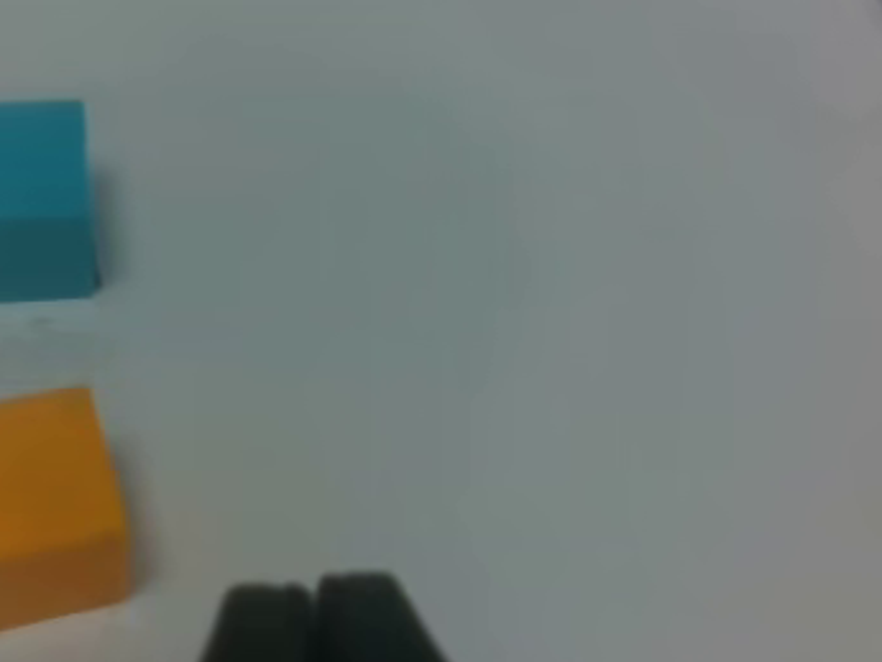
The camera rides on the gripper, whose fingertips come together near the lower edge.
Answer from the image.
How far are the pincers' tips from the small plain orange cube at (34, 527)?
24.0 centimeters.
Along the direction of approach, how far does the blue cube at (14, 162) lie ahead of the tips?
30.2 centimeters.
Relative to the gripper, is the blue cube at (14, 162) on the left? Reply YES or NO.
YES.
